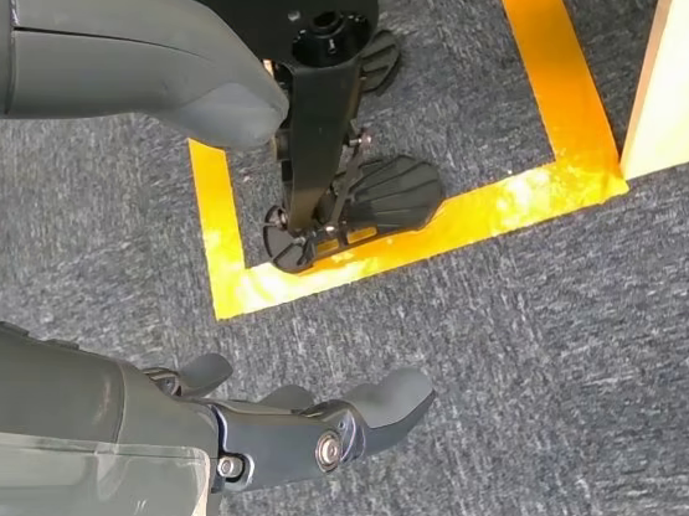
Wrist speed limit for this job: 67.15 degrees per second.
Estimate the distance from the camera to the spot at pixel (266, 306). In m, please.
0.727 metres
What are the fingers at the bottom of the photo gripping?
Nothing.
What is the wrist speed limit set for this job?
The wrist speed limit is 67.15 degrees per second.
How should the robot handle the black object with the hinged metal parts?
Keep the fingers clear of its hinges and joints so that nothing gets pinched.
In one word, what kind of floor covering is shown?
Carpet
